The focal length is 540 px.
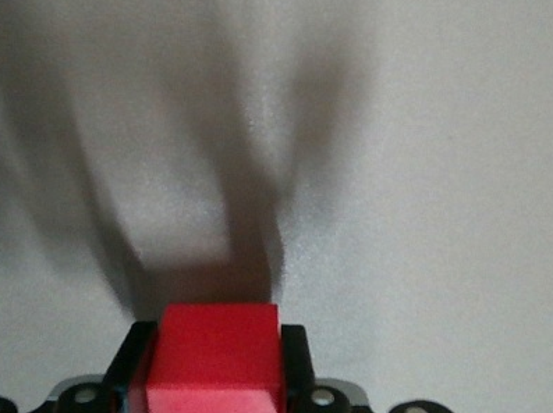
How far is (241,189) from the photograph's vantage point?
0.16 metres

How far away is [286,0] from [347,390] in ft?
0.32

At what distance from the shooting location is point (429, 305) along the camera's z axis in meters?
0.19

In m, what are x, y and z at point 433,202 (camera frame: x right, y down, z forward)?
(0.049, -0.001, 0.170)

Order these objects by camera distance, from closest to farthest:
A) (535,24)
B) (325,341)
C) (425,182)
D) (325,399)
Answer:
(325,399) < (535,24) < (425,182) < (325,341)

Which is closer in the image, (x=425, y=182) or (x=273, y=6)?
(x=273, y=6)

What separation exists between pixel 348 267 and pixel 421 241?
0.97 inches

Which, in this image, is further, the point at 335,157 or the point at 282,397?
the point at 335,157

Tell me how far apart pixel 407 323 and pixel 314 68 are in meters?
0.10

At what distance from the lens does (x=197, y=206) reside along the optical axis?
0.526ft

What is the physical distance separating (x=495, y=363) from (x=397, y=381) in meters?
0.04

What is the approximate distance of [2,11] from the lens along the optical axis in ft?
0.41

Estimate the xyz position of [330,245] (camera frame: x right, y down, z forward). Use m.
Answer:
(0.017, 0.012, 0.174)

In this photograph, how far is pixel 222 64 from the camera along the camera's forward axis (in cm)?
13.9

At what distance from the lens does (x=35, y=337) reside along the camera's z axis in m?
0.18

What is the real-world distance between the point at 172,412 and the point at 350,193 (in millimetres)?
79

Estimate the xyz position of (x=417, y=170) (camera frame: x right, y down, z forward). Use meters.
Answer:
(0.042, -0.011, 0.163)

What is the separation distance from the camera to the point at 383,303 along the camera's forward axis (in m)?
0.19

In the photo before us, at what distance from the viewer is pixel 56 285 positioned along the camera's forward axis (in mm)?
168

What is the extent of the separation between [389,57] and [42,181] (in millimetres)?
102

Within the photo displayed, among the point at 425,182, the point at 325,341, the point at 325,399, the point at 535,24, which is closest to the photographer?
the point at 325,399

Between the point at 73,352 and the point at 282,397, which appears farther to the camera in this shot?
the point at 73,352

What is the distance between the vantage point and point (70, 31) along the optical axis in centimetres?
13.0
